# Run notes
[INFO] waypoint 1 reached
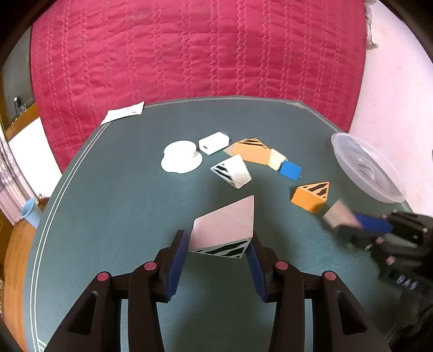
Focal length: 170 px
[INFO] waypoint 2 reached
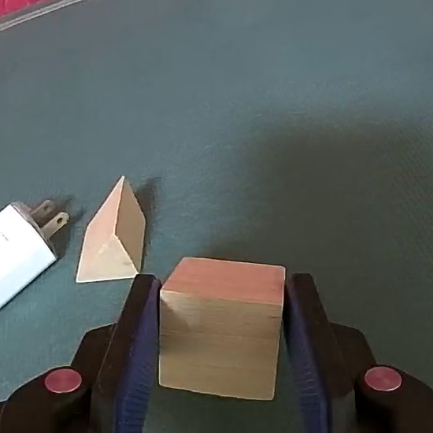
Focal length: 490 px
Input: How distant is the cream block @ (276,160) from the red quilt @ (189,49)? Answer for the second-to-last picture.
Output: The distance is about 20.2 inches.
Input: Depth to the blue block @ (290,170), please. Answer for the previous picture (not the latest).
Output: The depth is 9.1 inches.
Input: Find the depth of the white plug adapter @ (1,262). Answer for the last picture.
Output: It's 6.8 inches away.
